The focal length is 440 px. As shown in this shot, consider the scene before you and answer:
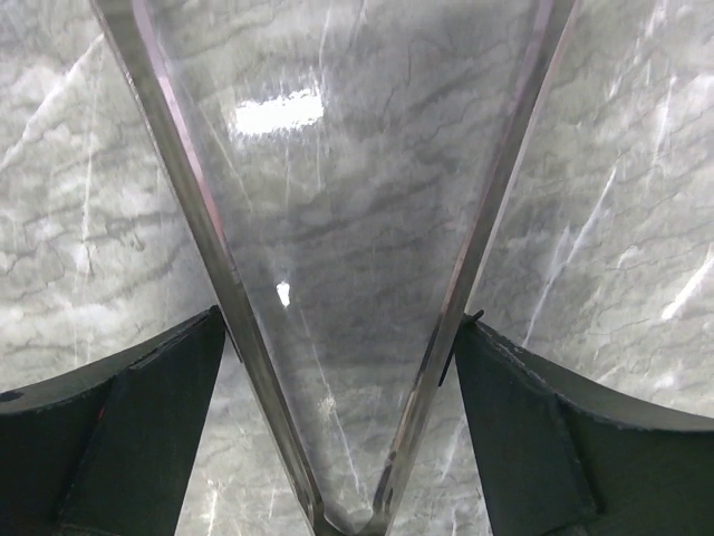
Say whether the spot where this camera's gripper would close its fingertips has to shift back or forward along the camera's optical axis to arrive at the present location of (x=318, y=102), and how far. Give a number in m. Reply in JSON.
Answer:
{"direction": "back", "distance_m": 0.020}

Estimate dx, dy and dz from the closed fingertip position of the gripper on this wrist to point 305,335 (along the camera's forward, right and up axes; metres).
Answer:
(0.007, -0.012, -0.005)

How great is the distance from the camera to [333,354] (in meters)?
0.158

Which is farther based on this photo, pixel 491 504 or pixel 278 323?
pixel 278 323

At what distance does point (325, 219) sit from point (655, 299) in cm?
11.6

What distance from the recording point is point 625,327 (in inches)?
5.99

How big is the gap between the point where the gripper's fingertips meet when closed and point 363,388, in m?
0.031

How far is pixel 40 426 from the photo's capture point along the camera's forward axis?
0.064 metres

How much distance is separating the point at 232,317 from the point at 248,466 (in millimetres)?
67

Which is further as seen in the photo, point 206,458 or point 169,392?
point 206,458

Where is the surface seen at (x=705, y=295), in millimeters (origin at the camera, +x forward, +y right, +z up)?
(147, 119, -8)

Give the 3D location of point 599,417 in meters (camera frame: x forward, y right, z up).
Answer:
(0.066, 0.037, -0.022)

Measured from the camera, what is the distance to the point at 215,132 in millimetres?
133

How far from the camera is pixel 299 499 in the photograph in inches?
7.17

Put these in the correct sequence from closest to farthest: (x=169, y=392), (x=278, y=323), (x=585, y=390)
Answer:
(x=585, y=390)
(x=169, y=392)
(x=278, y=323)

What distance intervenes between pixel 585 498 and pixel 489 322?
3.54 inches

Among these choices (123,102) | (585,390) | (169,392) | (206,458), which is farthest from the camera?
(206,458)

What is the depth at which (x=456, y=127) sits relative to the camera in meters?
0.131

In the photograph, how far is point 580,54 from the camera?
0.123 m

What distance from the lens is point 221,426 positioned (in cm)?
17.1

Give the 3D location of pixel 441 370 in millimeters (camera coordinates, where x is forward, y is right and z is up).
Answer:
(159, 31, -36)

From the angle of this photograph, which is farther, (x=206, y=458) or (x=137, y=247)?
(x=206, y=458)

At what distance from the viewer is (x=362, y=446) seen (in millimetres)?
172

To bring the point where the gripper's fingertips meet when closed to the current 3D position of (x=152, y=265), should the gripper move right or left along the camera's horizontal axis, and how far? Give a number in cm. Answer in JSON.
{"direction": "left", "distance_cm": 6.3}

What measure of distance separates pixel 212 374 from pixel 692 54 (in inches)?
6.72

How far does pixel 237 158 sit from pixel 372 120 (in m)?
0.043

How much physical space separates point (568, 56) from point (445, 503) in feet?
0.558
